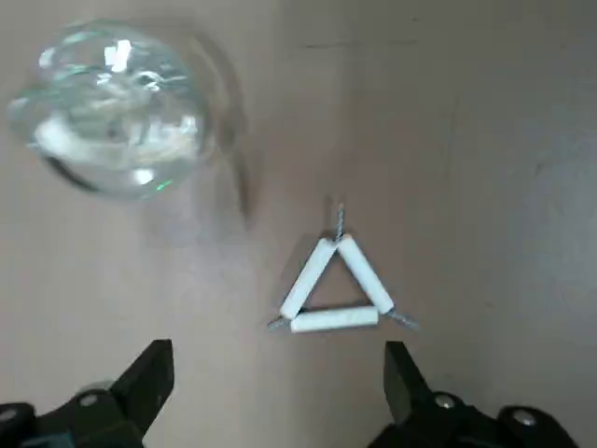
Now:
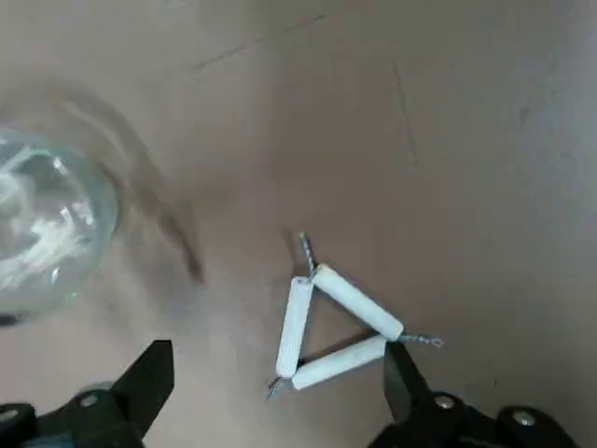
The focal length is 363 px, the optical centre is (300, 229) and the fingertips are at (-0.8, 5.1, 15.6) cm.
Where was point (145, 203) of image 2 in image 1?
[224, 140]
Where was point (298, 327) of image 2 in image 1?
[310, 280]
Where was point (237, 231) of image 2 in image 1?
[289, 187]
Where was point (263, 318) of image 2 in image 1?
[284, 264]
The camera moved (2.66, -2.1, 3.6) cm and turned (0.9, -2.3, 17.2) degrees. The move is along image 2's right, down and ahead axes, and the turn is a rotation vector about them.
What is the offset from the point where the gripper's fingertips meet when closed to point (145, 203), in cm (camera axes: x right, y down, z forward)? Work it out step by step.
Match in image 1: (224, 140)
Lens distortion: small
Corrected for the turn = (224, 140) rotated by (-0.9, 2.3, -17.2) degrees = (217, 171)
Parallax in x = 217 - 145 = 72 px
Pixels from centre = 217 - 300 = -83 px
Depth = (focal length * move right - pixels from centre * move ahead) / parallax = (363 * 2.66 - (-83) * 3.6) / 72 = (965.58 - (-298.8)) / 72 = 1264.38 / 72 = 17.6 cm
Right of the camera = (x - centre x) * depth / focal length = (145 - 300) * 17.6 / 363 = -7.5 cm
Down from the camera = (y - centre y) * depth / focal length = (203 - 229) * 17.6 / 363 = -1.3 cm
Offset = (right, down, depth) - fingertips = (-7.5, -1.3, 17.6) - (-0.8, 5.1, 15.6) = (-6.7, -6.4, 2.0) cm
Between the fingers? no
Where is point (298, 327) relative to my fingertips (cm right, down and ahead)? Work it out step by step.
Match in image 1: (310, 280)
Lens distortion: small
Corrected for the turn = (310, 280) rotated by (-0.9, 2.3, -17.2) degrees = (340, 278)
Parallax in y = 278 - 327 = -49 px
Pixels from centre = 278 - 229 = 49 px
Depth = (focal length * move down - pixels from centre * move ahead) / parallax = (363 * (-2.1) - 49 * 3.6) / (-49) = (-762.3 - 176.4) / (-49) = -938.7 / (-49) = 19.2 cm
Right of the camera = (x - centre x) * depth / focal length = (298 - 300) * 19.2 / 363 = -0.1 cm
Down from the camera = (y - centre y) * depth / focal length = (327 - 229) * 19.2 / 363 = 5.2 cm
Offset = (right, down, depth) - fingertips = (-0.1, 5.2, 19.2) - (-0.8, 5.1, 15.6) = (0.7, 0.1, 3.6) cm
Between the fingers? no
